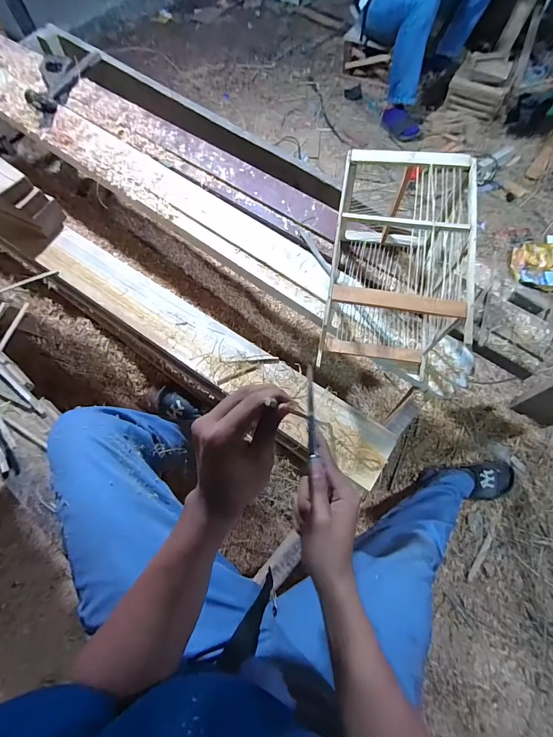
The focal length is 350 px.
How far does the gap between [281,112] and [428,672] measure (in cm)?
257.2

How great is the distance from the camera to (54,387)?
1.16 metres

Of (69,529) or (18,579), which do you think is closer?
(69,529)

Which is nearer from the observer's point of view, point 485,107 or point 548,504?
point 548,504

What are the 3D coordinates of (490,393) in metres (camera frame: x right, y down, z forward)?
(0.771, 0.088, 1.242)

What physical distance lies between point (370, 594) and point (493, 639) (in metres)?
0.76

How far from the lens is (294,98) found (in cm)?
203.3

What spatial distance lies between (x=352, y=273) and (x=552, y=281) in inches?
48.14

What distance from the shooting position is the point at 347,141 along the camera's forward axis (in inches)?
73.88

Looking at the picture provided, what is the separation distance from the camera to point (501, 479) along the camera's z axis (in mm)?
1098

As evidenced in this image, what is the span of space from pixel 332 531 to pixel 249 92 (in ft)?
8.29

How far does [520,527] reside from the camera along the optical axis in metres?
1.07

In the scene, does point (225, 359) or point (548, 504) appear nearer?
point (225, 359)

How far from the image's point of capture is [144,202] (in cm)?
94.0

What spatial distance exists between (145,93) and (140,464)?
126.2 centimetres

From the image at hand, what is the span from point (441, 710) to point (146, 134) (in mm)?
1803

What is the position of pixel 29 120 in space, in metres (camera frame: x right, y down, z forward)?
(-0.785, -0.788, 1.095)

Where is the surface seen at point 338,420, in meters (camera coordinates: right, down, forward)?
(0.114, 0.096, 0.639)

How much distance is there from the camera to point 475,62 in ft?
5.57

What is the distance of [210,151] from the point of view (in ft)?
3.18

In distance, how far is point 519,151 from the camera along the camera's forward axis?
5.576ft

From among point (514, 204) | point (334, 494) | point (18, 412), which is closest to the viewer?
point (334, 494)

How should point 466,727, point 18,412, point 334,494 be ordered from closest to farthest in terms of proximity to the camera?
point 334,494, point 18,412, point 466,727
